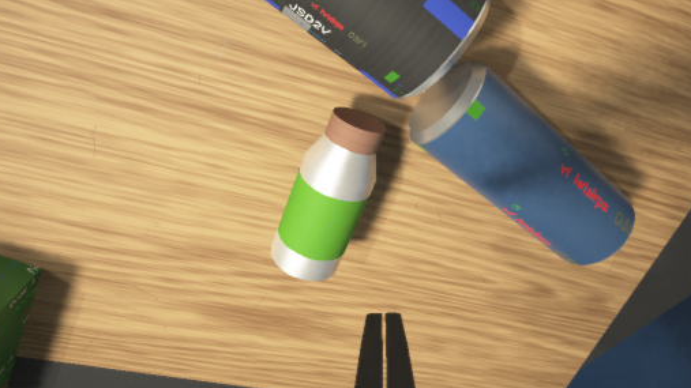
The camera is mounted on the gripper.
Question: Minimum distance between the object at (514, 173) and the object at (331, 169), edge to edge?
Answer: 0.5 in.

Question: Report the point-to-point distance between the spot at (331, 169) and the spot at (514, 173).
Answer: 3.6 in.

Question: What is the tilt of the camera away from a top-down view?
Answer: 29 deg.

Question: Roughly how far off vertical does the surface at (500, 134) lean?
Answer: 74 deg.

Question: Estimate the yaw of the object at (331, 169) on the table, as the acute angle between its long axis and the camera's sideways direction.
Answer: 70 deg.

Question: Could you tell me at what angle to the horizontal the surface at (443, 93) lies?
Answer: 90 deg.

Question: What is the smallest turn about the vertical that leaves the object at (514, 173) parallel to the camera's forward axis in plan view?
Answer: 50 deg.

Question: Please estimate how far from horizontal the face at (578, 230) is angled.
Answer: 9 deg.

